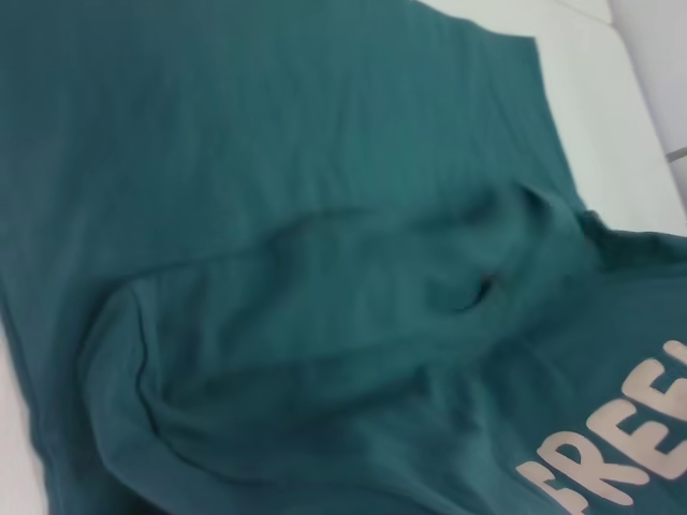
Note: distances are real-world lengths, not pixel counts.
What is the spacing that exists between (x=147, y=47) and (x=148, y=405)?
0.543 feet

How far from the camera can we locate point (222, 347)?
29.0 centimetres

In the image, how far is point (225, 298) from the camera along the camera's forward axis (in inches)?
11.78

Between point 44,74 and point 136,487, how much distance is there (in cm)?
17.0

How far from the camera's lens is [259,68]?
36.1 centimetres

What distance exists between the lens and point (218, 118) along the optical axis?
0.329 metres

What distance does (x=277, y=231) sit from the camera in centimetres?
33.5

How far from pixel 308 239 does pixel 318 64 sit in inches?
4.74

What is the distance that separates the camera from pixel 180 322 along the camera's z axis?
28.1cm

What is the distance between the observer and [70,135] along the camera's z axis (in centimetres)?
27.2

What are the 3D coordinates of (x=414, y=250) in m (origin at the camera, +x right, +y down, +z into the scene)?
(0.049, -0.007, 0.408)

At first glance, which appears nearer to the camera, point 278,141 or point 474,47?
point 278,141

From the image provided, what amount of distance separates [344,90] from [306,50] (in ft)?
0.110

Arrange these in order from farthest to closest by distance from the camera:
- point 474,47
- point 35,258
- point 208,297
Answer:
point 474,47 → point 208,297 → point 35,258

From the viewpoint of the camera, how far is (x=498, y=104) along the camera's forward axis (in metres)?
0.548

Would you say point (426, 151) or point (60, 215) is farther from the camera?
point (426, 151)

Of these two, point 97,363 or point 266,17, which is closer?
point 97,363

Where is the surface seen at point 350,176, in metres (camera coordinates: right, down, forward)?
(0.009, -0.051, 0.389)

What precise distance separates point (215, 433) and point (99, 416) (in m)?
0.050

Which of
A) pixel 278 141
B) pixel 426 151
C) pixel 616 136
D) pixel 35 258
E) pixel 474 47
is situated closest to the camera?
pixel 35 258

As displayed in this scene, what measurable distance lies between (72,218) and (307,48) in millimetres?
194

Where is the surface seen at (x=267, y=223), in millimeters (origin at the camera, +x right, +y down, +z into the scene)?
(-35, -19, 333)

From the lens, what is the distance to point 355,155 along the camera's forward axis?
1.306 feet
